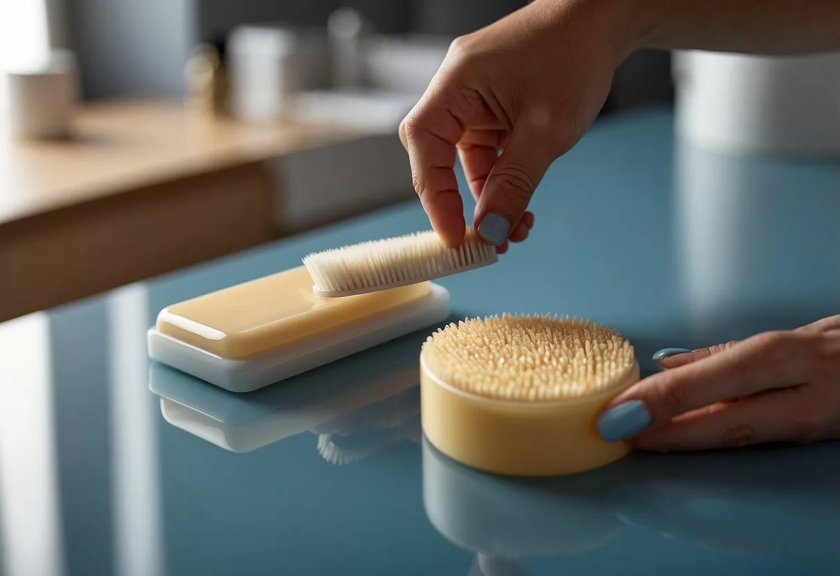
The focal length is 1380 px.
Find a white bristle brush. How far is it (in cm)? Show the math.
Pixel: (394, 262)
Edge pixels: (310, 275), (495, 248)
Apparent size = sqrt((495 - 310)**2 + (275 - 248)**2) = 187 px
True size ~ 8.6 cm
Depth = focal length * true size / apparent size = 1380 * 8.6 / 187 = 63.5 cm
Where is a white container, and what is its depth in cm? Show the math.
Pixel: (274, 69)
Edge pixels: (230, 97), (326, 34)
Apparent size = sqrt((326 - 230)**2 + (97 - 34)**2) = 115 px
True size ~ 12.8 cm
Depth = focal length * true size / apparent size = 1380 * 12.8 / 115 = 153.6 cm
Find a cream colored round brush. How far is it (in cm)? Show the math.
Pixel: (524, 393)
Edge pixels: (422, 394), (638, 378)
Apparent size = sqrt((638 - 422)**2 + (394 - 378)**2) = 217 px
True size ~ 8.6 cm
Depth = focal length * true size / apparent size = 1380 * 8.6 / 217 = 54.7 cm
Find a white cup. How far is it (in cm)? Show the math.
Pixel: (43, 97)
Edge pixels: (23, 138), (67, 50)
Apparent size = sqrt((67 - 23)**2 + (138 - 50)**2) = 98 px
True size ~ 9.5 cm
Depth = focal length * true size / apparent size = 1380 * 9.5 / 98 = 133.8 cm
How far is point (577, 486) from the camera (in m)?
0.538
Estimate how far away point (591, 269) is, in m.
0.759
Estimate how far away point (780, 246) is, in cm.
79.5
